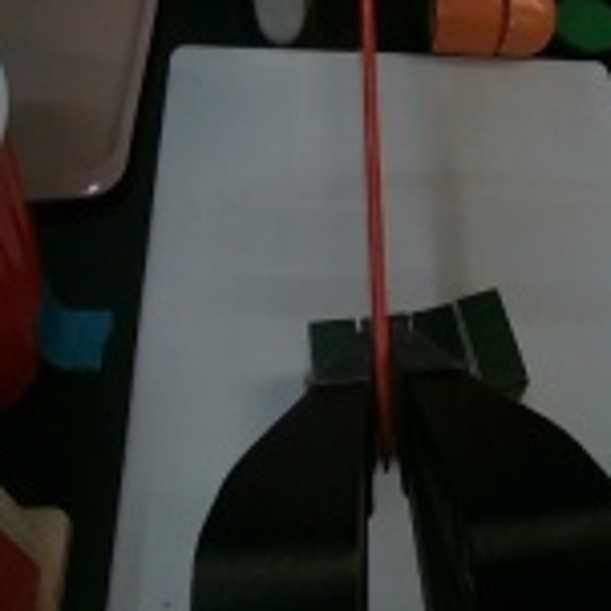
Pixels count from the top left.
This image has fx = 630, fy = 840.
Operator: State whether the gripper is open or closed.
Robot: The gripper is closed around a thin red item.
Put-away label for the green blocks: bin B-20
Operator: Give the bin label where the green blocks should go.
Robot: The green blocks should go in bin B-20.
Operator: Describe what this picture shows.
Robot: A black gripper holds a thin red item over a white board with dark green blocks on it, with orange, blue, red and beige items around the edges on a dark surface.
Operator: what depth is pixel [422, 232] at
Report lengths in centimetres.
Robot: 31.2
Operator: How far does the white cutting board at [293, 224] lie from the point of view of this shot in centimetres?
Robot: 31.3
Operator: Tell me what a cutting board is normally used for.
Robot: A cutting board is normally used as a surface for chopping or slicing food.
